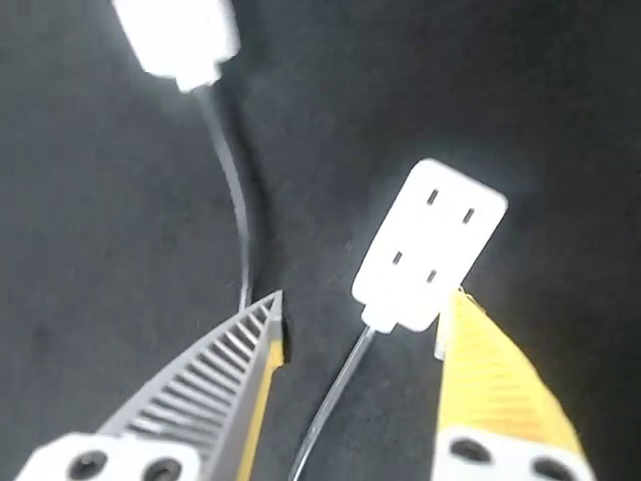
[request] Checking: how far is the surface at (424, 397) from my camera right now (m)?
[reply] 0.171
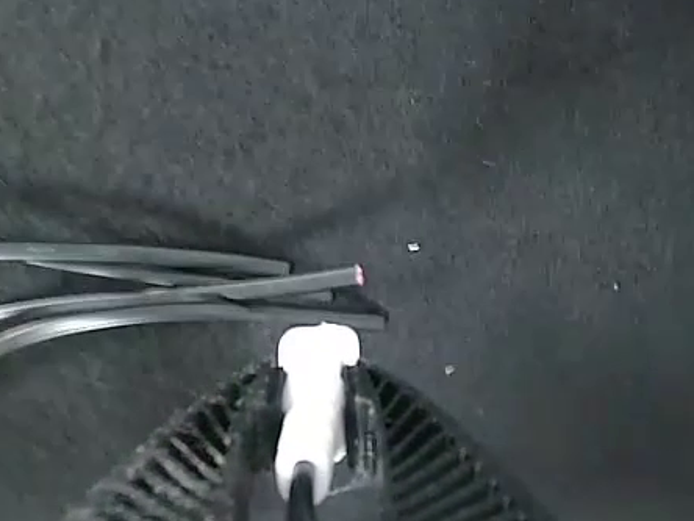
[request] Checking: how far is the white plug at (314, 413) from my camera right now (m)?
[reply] 0.123
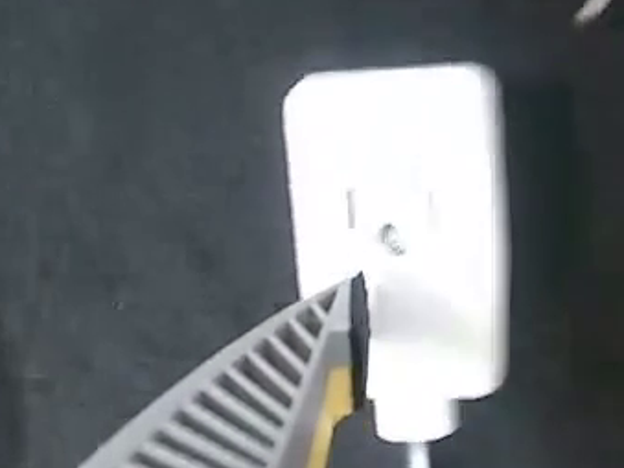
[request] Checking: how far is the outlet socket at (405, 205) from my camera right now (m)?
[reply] 0.123
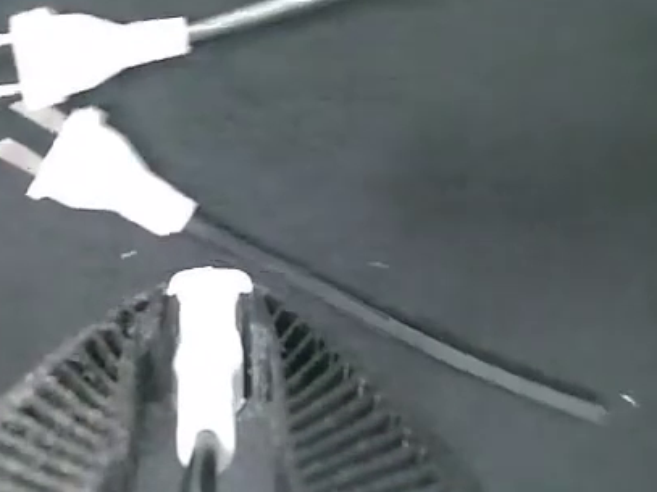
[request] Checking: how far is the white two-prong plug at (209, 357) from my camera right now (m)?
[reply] 0.120
